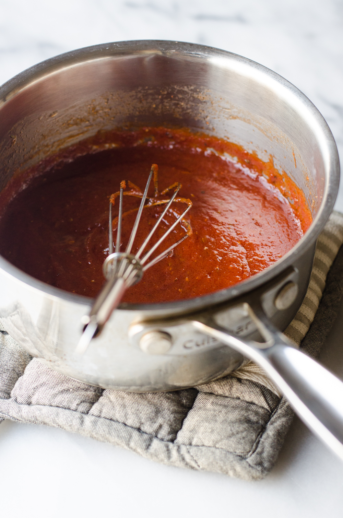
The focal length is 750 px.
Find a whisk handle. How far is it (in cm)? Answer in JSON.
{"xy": [107, 300], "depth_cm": 36.2}
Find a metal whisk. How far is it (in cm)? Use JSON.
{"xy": [127, 261], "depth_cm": 42.5}
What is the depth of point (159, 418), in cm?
48.0
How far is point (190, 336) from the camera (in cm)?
39.5
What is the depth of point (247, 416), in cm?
48.0
